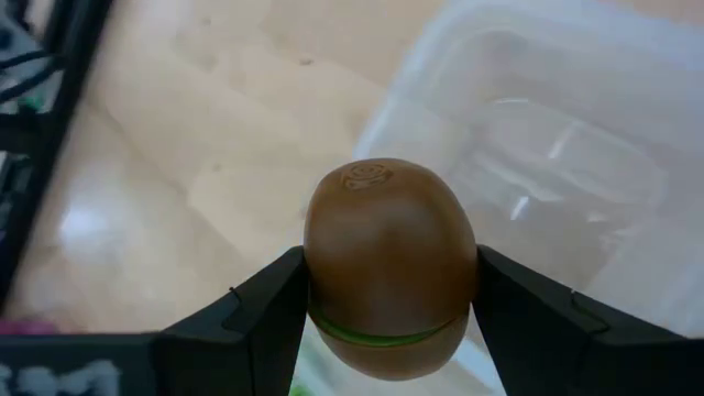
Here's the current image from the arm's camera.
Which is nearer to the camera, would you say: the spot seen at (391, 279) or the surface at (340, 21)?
spot seen at (391, 279)
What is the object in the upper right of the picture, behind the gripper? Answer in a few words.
A clear plastic container
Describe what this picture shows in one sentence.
A black two-fingered gripper holds a brown, rounded toy that looks like a burger with a green layer, above a light wooden-looking surface with a clear plastic container on it.
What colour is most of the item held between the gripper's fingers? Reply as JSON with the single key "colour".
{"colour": "brown"}
